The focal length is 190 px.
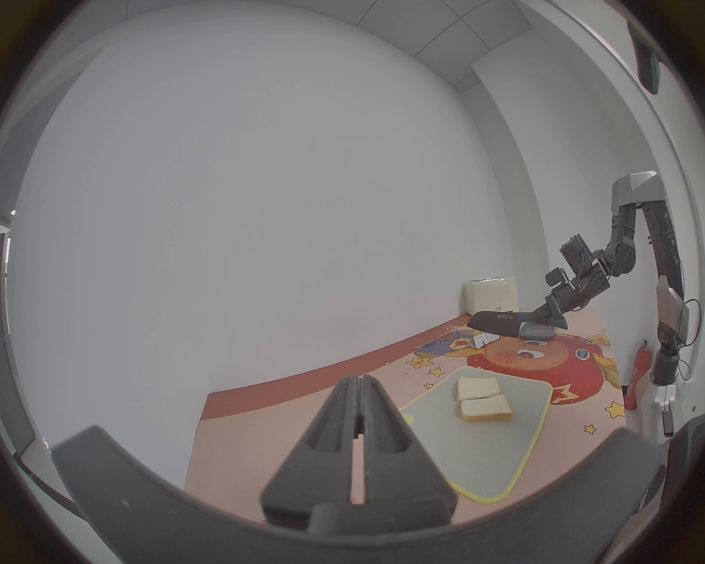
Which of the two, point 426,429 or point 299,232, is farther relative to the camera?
point 299,232

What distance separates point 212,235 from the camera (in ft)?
1.25

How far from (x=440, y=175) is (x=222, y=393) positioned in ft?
3.92

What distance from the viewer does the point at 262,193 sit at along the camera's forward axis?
44.3 cm

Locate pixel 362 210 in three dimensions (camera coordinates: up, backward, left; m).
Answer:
(0.224, -0.589, -0.030)

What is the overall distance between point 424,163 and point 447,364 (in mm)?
858

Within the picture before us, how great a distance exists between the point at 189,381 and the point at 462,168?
5.129 ft

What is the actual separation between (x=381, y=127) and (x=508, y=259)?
51.42 inches

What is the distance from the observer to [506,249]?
1222 millimetres

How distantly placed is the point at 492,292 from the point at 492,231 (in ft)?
2.09

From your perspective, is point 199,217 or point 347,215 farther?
point 347,215

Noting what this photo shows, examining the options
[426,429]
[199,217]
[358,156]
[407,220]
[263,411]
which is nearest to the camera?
[426,429]

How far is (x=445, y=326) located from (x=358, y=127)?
0.85 m

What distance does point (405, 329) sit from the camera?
2.101ft

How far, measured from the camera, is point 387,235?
63.2 centimetres

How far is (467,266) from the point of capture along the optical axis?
2.896 feet

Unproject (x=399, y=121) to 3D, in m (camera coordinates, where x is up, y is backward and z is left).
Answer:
(0.772, -0.740, -0.224)

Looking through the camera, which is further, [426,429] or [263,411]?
[263,411]

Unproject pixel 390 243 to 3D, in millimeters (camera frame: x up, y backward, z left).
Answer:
(127, -636, -128)

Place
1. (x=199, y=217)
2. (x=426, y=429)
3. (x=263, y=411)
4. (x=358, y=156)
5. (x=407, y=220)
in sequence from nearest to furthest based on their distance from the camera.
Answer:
(x=426, y=429)
(x=263, y=411)
(x=199, y=217)
(x=358, y=156)
(x=407, y=220)

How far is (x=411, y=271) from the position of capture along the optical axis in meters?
0.67

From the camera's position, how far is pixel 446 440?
0.608 feet

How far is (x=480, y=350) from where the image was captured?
427 mm
